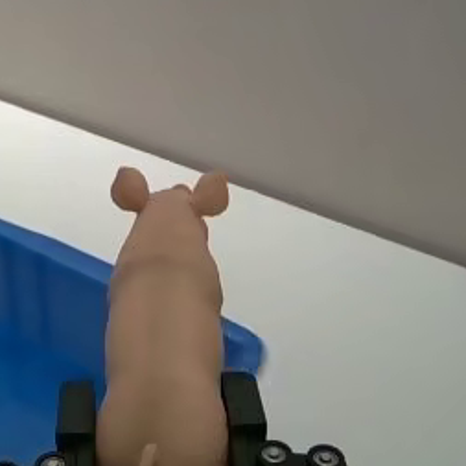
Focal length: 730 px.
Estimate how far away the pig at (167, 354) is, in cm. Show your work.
Physical size ~ 2.7 cm
Endpoints: (105, 352), (221, 357)
Size in pixels = sqrt((221 - 105)**2 + (357 - 352)**2) = 116 px
Depth = focal length * physical size / size in pixels = 730 * 2.7 / 116 = 17.0 cm
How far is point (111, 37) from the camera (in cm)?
57.5
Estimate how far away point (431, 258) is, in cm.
50.2
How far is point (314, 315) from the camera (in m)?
0.45
